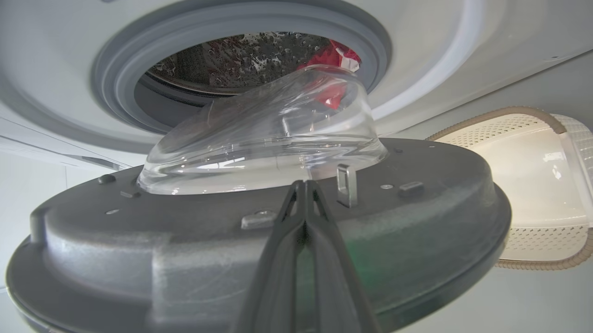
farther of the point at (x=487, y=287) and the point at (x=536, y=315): the point at (x=487, y=287)
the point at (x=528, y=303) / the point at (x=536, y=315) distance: 0.8 inches
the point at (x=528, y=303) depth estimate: 14.1 inches
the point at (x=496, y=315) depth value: 15.8 inches
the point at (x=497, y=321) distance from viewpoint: 15.7 inches
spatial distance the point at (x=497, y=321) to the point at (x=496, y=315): 0.4 inches
